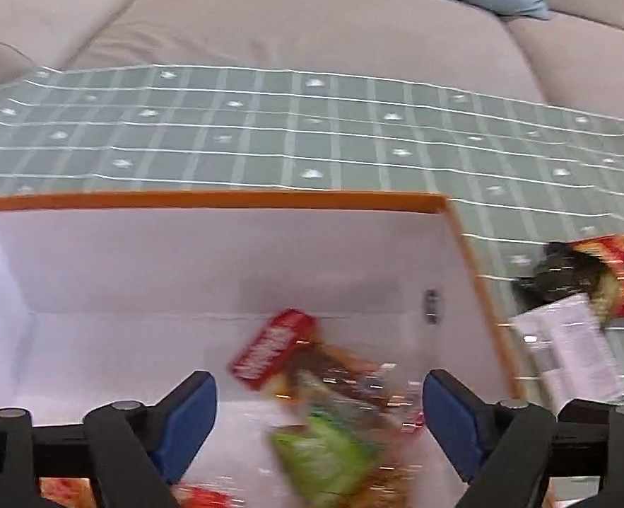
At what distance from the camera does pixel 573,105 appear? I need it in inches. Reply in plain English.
Roughly 27.6 inches.
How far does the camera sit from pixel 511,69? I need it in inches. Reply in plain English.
Depth: 29.2 inches.
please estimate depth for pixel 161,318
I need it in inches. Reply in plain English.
It's about 14.5 inches away.
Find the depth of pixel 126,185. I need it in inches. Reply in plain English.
It's about 18.8 inches away.
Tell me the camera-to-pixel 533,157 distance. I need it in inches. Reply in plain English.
Looks like 22.7 inches.
